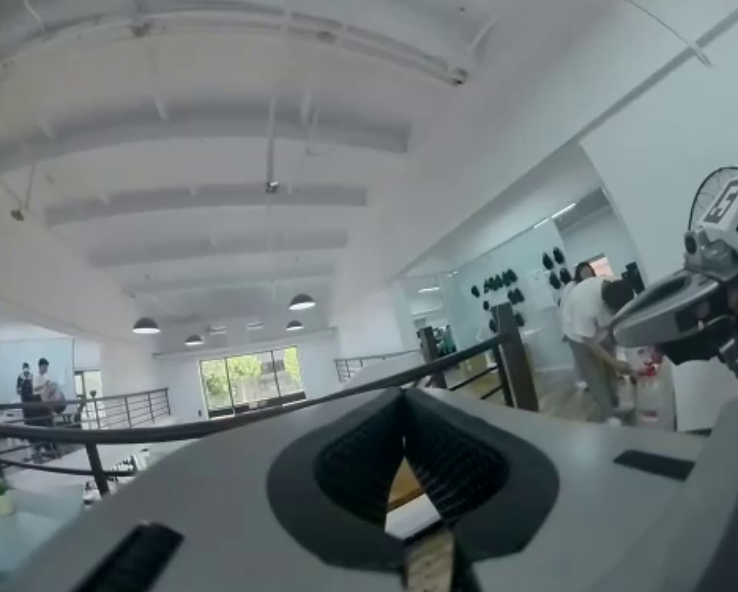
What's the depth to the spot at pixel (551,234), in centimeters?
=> Approx. 286.4 cm
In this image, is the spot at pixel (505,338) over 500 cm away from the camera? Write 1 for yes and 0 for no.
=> 0
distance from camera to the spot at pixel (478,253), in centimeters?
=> Approx. 406.4 cm
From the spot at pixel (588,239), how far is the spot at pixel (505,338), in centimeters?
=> Approx. 520.6 cm
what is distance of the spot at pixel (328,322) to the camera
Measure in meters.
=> Approx. 6.655 m
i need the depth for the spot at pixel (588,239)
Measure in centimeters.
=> Approx. 435.7 cm
